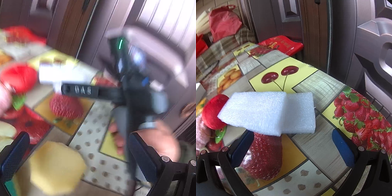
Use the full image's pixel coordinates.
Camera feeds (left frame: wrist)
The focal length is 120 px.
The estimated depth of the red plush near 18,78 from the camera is 15.2 centimetres.
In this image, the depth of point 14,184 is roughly 8.4 centimetres.
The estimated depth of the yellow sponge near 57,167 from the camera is 10.7 centimetres.
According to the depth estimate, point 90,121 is 21.5 centimetres from the camera.
